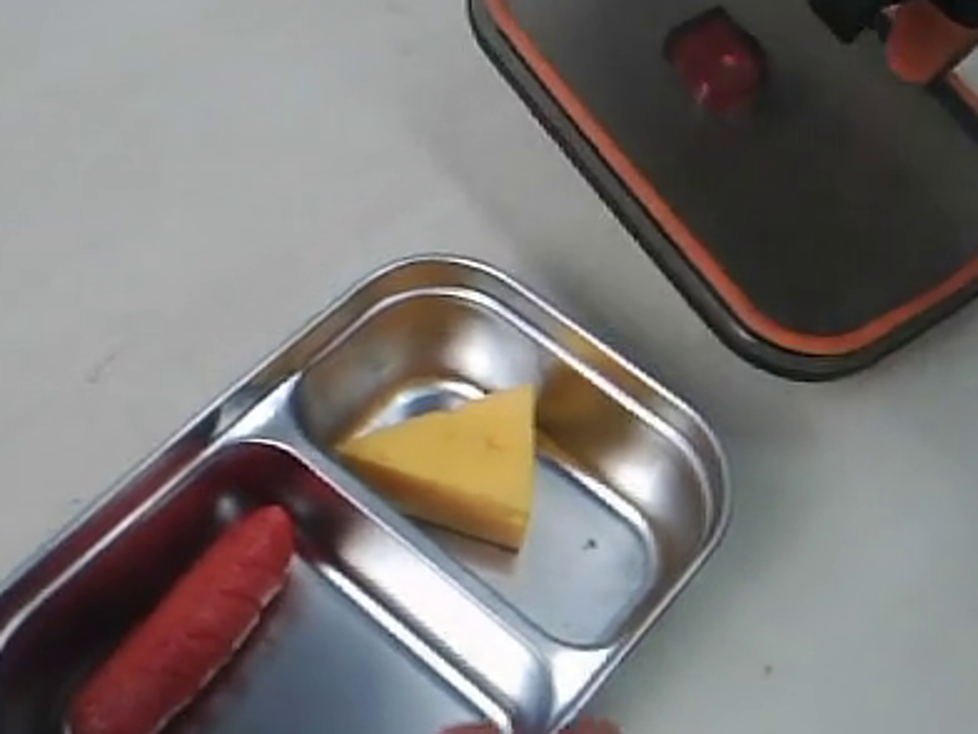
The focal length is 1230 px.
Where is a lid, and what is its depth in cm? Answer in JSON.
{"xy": [827, 200], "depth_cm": 51.2}
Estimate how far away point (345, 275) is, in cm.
49.1
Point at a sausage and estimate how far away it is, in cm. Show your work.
Pixel: (188, 637)
Edges: (156, 607), (221, 666)
Apparent size = √((221 − 156)² + (666 − 607)²) = 88 px
Actual size ≈ 2.7 cm
Depth = focal length × actual size ÷ apparent size = 1230 × 2.7 ÷ 88 = 37.7 cm
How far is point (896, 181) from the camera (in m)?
0.519
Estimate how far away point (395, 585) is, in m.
0.411
